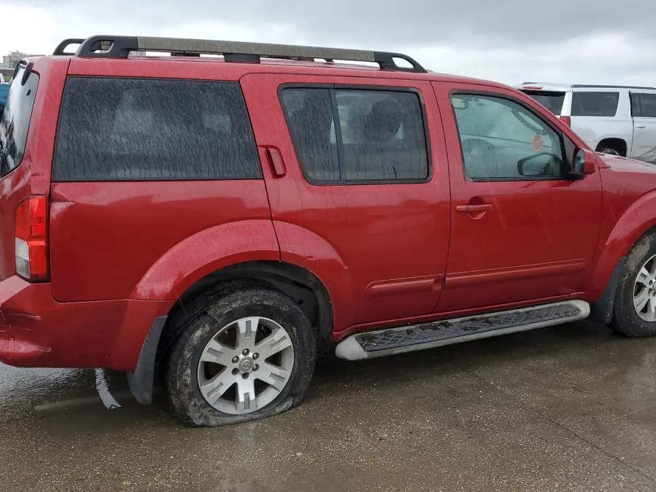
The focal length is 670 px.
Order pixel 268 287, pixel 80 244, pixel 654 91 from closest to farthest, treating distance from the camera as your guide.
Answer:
pixel 80 244
pixel 268 287
pixel 654 91

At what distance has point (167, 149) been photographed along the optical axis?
10.1 ft

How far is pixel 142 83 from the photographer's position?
307cm

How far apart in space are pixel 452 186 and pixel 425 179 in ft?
0.58

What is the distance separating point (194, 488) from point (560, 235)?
2.62m

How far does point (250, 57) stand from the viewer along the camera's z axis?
11.4 feet

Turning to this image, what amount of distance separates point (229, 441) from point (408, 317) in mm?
1237

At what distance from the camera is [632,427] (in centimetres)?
348

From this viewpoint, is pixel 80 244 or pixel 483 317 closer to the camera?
pixel 80 244

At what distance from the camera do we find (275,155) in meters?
3.30

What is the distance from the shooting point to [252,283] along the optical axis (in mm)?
3357

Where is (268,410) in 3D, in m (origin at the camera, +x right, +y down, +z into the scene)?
(-0.31, 0.85, 3.47)

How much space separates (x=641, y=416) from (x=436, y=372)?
115cm

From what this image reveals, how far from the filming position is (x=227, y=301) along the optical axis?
3230 mm

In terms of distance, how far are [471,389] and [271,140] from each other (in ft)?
6.05

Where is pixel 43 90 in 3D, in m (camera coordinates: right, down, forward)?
(-1.25, -0.68, 2.93)

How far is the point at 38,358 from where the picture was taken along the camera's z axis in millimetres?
2989

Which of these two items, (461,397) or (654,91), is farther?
(654,91)

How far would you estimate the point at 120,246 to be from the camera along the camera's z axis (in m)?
2.95

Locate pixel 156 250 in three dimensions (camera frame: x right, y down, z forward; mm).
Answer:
(-775, 19, 3032)

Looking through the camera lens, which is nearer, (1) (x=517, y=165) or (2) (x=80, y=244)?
(2) (x=80, y=244)

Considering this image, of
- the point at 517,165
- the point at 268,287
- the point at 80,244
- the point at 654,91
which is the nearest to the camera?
the point at 80,244

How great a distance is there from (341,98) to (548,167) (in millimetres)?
1469
